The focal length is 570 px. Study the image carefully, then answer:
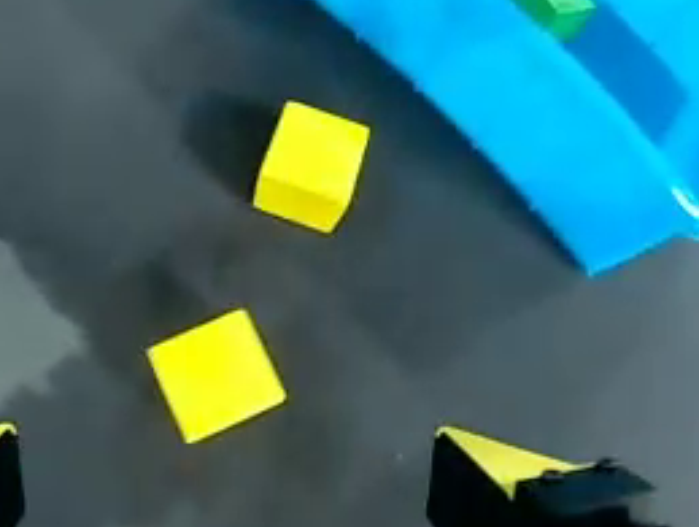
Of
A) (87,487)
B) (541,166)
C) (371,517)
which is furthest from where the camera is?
(541,166)

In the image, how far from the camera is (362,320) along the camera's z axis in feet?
0.67

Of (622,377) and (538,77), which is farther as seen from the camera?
(622,377)

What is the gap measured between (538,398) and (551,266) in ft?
0.18

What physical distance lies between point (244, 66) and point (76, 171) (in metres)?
0.08

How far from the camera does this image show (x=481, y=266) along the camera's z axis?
0.726 feet

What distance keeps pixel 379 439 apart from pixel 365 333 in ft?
0.12

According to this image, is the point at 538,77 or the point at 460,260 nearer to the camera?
the point at 538,77

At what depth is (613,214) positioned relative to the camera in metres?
0.20

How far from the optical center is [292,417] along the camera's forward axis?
0.19 meters

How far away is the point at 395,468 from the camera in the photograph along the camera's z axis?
192mm

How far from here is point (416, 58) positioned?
0.722 feet

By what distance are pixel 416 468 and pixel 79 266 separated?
0.14 metres

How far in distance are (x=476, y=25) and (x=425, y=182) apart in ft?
0.22

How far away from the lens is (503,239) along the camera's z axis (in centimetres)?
22.7

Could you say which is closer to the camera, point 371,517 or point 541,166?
point 371,517

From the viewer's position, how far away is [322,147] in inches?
7.31

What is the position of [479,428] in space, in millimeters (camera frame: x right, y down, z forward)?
(50, 61, 203)

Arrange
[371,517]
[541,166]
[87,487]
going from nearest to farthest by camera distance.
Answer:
[87,487]
[371,517]
[541,166]

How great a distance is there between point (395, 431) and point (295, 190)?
0.296ft

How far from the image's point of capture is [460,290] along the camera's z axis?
0.22m

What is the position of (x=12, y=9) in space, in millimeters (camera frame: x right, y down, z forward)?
(-150, -117, 207)

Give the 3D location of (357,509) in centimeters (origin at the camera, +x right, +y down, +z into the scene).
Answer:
(0.6, 8.5, 18.4)
